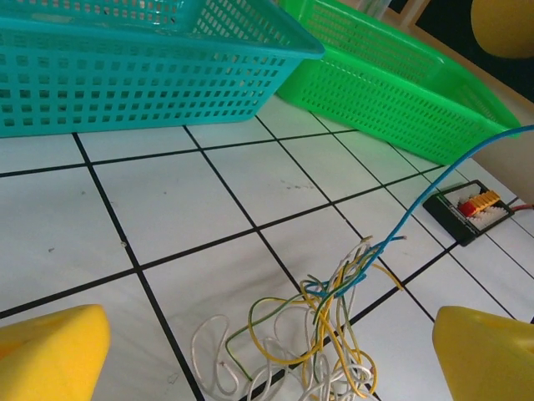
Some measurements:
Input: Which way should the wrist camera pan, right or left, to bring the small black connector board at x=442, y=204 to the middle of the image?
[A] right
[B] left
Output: [A]
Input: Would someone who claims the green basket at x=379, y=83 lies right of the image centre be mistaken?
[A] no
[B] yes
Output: [A]
